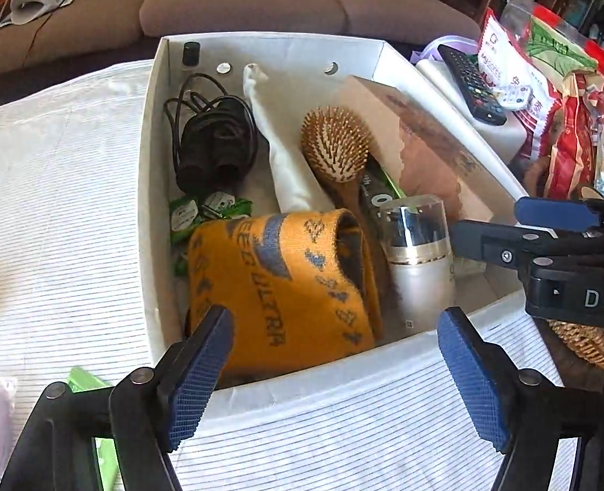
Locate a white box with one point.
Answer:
[289, 387]

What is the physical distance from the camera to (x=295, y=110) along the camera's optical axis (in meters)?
0.339

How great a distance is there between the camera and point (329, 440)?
0.220 m

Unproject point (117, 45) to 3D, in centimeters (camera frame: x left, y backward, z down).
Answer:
(55.3, -72.5, -55.5)

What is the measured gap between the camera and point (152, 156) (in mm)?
218

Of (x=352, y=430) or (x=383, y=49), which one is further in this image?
(x=383, y=49)

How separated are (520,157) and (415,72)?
0.202m

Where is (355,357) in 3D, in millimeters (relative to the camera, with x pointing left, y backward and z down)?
(-25, -151, 54)

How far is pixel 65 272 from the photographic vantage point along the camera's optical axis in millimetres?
259

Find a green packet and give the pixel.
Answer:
(106, 464)

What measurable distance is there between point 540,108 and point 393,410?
0.380 metres

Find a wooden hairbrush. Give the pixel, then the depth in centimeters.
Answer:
[335,146], 30.6 centimeters

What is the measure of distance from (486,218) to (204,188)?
0.235m

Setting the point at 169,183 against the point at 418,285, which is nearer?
the point at 418,285

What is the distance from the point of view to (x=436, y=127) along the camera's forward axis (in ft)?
1.029

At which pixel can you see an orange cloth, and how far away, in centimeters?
(279, 292), 21.7 centimeters

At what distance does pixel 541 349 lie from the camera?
0.274 meters

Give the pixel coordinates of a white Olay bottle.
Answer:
(419,270)

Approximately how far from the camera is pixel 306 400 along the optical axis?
0.460 ft

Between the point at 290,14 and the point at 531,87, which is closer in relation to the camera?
the point at 531,87

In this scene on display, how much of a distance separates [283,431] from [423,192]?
22.4cm

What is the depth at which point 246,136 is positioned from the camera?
29.0 cm
